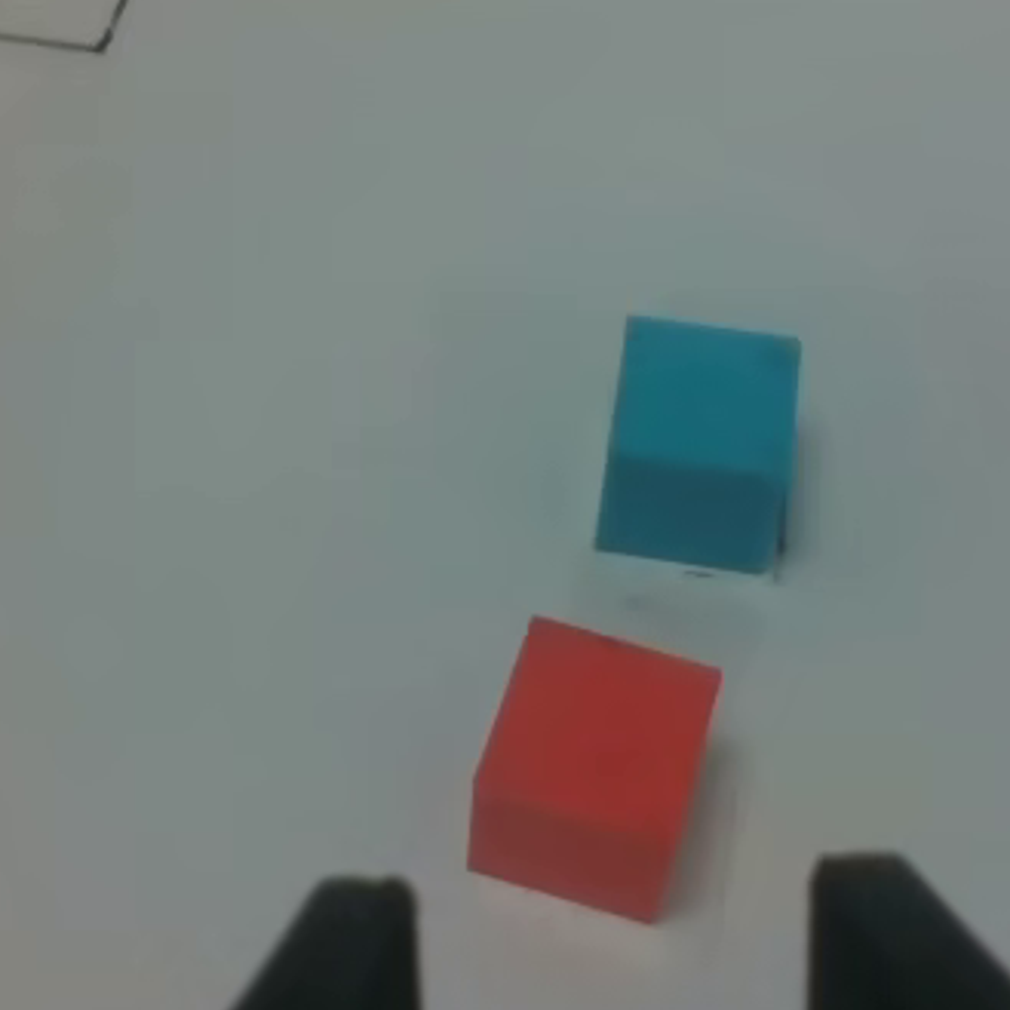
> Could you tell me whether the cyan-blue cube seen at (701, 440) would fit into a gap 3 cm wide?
nope
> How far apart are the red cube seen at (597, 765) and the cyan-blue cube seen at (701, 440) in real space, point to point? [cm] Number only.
8.4
